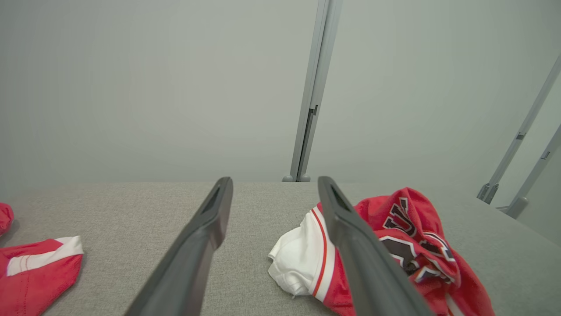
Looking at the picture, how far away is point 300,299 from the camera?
23.5 cm

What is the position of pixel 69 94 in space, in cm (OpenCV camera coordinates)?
(-55.9, -19.1, 54.5)

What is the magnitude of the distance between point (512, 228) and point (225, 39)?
821 millimetres

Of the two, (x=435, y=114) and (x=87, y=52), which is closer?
(x=87, y=52)

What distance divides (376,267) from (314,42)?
2.295 ft

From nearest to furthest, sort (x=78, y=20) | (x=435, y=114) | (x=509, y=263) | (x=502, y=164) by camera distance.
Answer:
(x=509, y=263) < (x=78, y=20) < (x=435, y=114) < (x=502, y=164)

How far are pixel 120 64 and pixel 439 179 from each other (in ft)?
4.166

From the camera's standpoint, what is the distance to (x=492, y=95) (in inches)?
32.56

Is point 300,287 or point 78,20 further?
point 78,20

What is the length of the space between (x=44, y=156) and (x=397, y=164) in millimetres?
1218

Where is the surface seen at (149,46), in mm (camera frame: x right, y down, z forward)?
(-339, -308, 543)

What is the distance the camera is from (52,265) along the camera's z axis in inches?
8.41

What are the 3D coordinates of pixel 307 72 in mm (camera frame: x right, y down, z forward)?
(84, -291, 666)

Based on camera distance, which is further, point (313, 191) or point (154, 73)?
point (154, 73)

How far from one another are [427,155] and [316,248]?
2.866ft

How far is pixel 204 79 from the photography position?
1.996ft

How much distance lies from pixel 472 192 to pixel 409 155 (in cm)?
50.0

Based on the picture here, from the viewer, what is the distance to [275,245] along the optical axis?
0.281 m

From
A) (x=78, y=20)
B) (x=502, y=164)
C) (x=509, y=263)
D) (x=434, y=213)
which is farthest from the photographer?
(x=502, y=164)

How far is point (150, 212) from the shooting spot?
1.121 feet

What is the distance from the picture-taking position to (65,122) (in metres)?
0.572

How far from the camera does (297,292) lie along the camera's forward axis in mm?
229

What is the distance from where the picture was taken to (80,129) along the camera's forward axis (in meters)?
0.589
